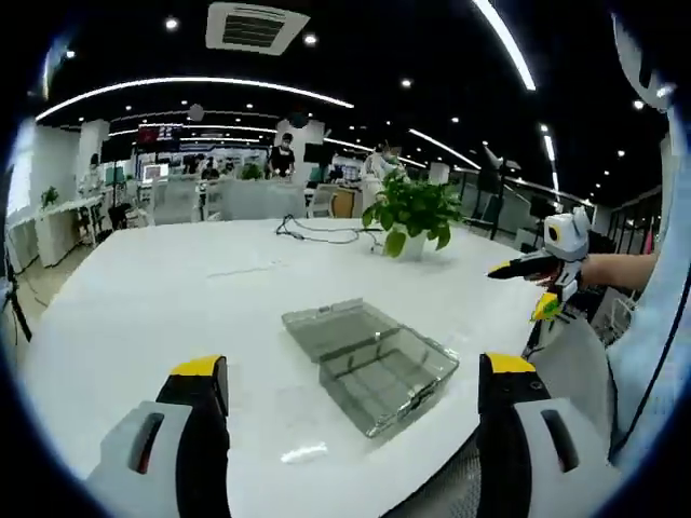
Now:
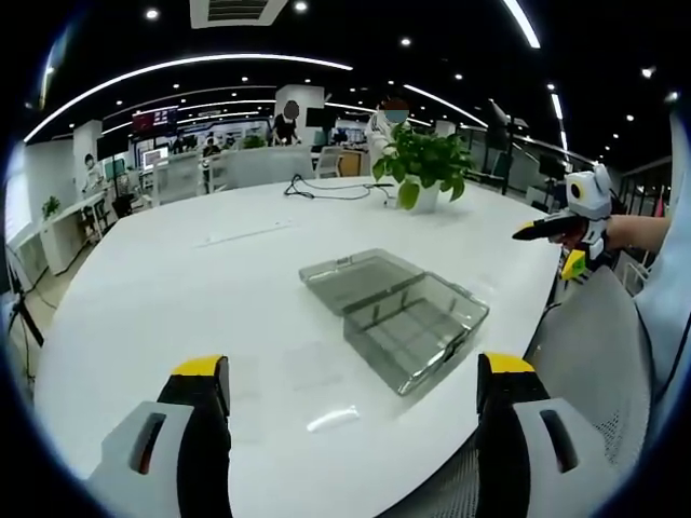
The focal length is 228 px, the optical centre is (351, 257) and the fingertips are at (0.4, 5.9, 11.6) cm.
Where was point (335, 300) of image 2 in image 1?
[314, 348]
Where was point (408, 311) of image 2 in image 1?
[382, 361]
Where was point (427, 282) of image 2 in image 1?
[401, 335]
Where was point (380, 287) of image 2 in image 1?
[357, 338]
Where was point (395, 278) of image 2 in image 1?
[372, 330]
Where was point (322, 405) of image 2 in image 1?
[296, 441]
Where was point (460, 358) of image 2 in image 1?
[427, 408]
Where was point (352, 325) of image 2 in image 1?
[327, 372]
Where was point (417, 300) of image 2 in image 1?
[391, 351]
